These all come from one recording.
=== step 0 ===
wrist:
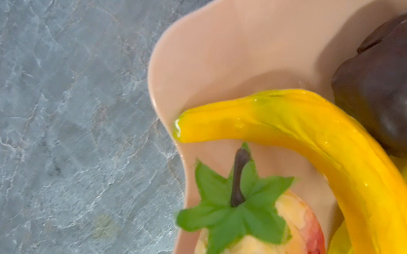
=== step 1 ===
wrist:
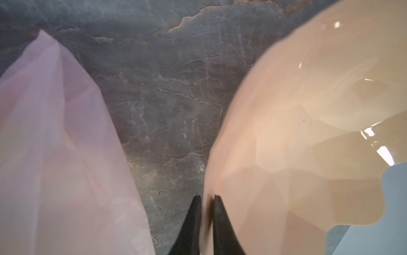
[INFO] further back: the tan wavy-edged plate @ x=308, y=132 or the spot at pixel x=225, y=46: the tan wavy-edged plate @ x=308, y=132
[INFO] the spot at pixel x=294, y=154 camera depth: 17 centimetres
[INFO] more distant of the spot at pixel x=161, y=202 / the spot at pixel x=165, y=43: the spot at pixel x=161, y=202
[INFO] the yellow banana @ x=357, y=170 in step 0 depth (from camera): 10 centimetres
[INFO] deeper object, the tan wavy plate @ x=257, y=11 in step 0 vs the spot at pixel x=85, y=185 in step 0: the spot at pixel x=85, y=185 in step 0
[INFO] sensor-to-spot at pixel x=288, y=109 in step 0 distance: 10 centimetres
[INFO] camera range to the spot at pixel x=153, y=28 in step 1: 11 centimetres
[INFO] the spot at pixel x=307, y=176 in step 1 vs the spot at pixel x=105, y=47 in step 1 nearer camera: the spot at pixel x=105, y=47 in step 1
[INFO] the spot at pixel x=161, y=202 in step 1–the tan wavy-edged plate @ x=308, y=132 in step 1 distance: 18 centimetres
